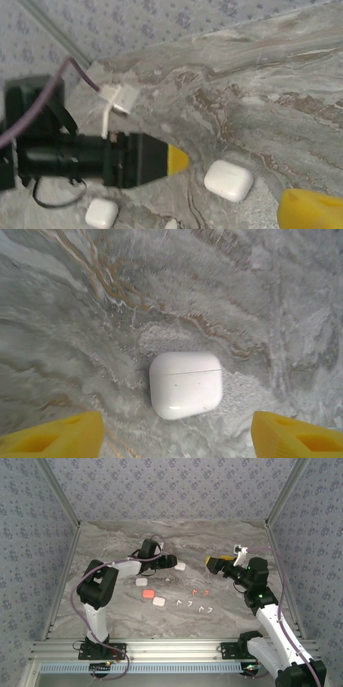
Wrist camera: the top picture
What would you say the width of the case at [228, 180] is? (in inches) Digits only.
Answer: 2.2
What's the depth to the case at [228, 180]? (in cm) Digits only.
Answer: 35.4
